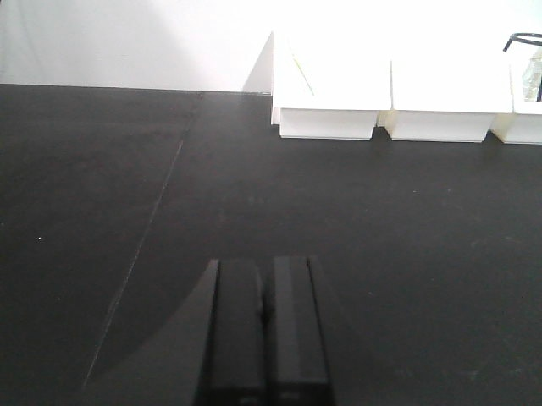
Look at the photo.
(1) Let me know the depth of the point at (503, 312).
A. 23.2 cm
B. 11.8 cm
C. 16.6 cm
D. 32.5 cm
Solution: D
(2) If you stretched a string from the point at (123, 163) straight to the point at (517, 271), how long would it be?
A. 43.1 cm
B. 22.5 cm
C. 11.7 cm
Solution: A
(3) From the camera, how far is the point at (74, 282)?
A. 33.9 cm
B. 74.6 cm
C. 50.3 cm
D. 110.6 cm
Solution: A
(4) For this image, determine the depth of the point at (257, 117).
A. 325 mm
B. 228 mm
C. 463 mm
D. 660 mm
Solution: D
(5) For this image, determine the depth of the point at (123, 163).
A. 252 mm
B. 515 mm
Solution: B
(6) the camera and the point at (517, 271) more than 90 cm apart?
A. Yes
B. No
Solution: B
